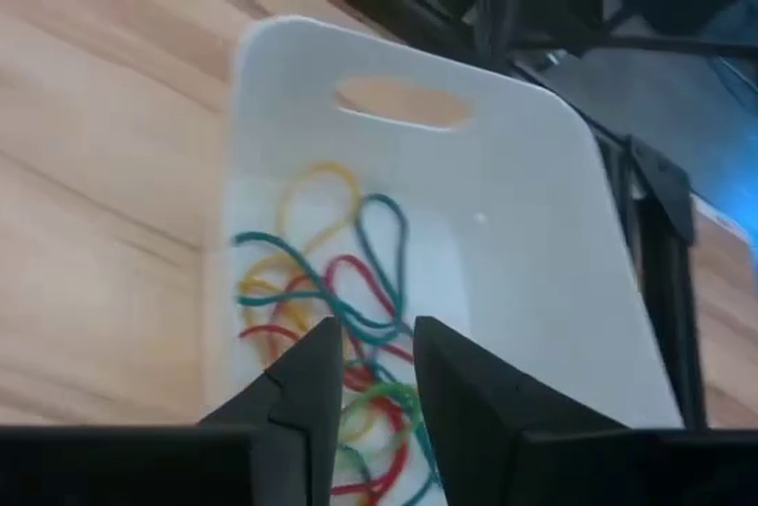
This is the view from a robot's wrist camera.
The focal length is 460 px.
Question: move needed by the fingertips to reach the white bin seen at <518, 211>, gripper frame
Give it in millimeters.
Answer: Right 71mm / up 3mm / forward 102mm.

